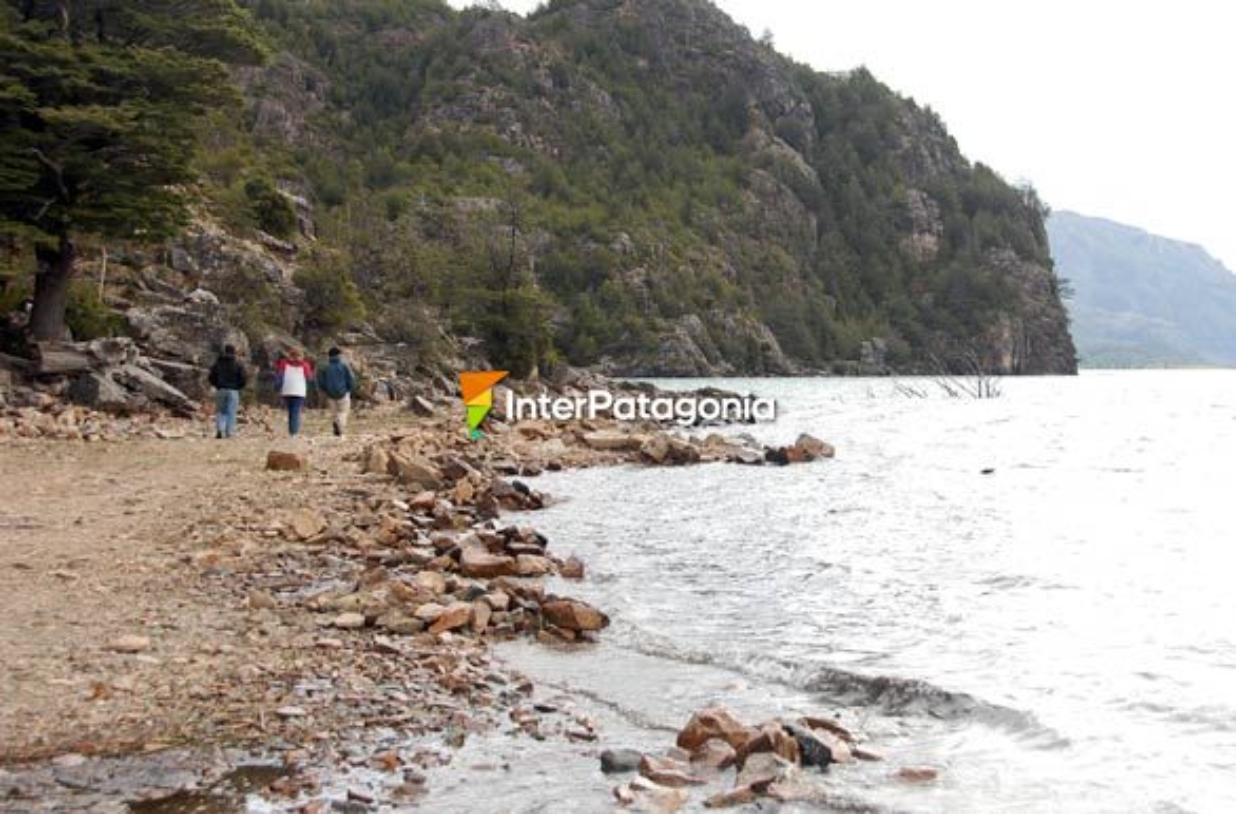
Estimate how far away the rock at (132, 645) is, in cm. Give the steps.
Edges: (109, 644), (150, 644)
True span ≈ 31.0 cm
Span in pixels = 150 - 109 = 41 px
Focal length ≈ 1010 px
Depth = focal length · true span / span in pixels = 1010 · 31.0 / 41 = 763.7 cm
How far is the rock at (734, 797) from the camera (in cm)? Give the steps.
Edges: (704, 805), (756, 793)
True span ≈ 30.0 cm
Span in pixels = √((756 - 704)² + (805 - 793)²) = 53 px
Depth = focal length · true span / span in pixels = 1010 · 30.0 / 53 = 571.7 cm
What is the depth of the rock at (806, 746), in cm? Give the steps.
Edges: (799, 725), (818, 767)
True span ≈ 29.4 cm
Span in pixels = √((818 - 799)² + (767 - 725)²) = 46 px
Depth = focal length · true span / span in pixels = 1010 · 29.4 / 46 = 645.5 cm
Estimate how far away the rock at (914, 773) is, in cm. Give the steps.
Edges: (895, 774), (939, 774)
True span ≈ 27.4 cm
Span in pixels = 939 - 895 = 44 px
Depth = focal length · true span / span in pixels = 1010 · 27.4 / 44 = 629.0 cm
